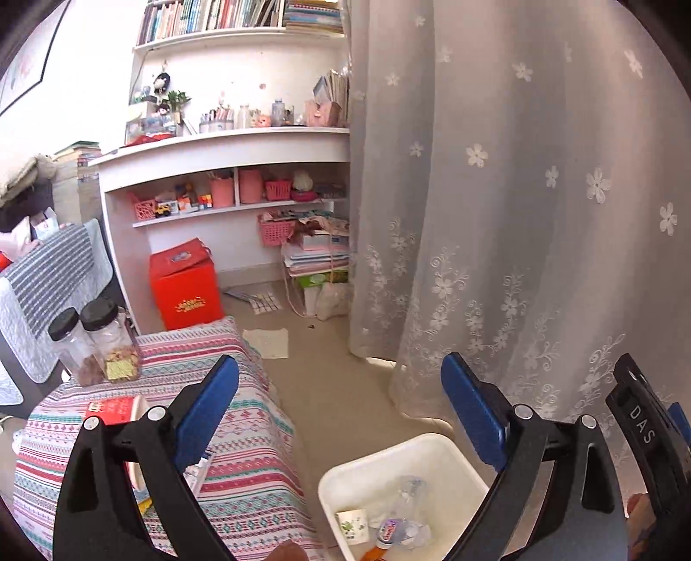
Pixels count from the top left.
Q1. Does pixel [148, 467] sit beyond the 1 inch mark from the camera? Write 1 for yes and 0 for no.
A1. 1

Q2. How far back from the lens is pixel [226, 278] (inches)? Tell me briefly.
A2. The camera is separated from pixel [226, 278] by 53.6 inches.

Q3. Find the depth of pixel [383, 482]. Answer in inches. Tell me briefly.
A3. In camera coordinates, pixel [383, 482] has a depth of 16.5 inches.

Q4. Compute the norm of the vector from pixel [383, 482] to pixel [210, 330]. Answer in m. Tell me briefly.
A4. Between pixel [383, 482] and pixel [210, 330], the distance is 0.539 metres.

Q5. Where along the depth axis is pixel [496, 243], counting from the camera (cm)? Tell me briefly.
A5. Relative to the camera, pixel [496, 243] sits at a depth of 42.0 centimetres.

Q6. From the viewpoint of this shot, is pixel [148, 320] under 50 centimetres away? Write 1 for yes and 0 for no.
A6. 0

